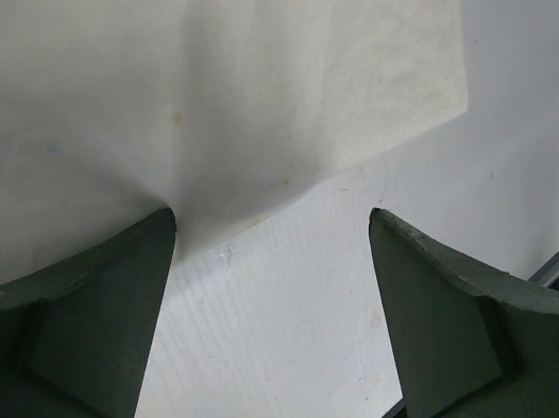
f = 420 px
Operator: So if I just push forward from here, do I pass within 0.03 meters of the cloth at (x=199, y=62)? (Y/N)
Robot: N
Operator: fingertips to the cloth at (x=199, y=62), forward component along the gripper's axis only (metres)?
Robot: The cloth at (x=199, y=62) is 0.026 meters ahead.
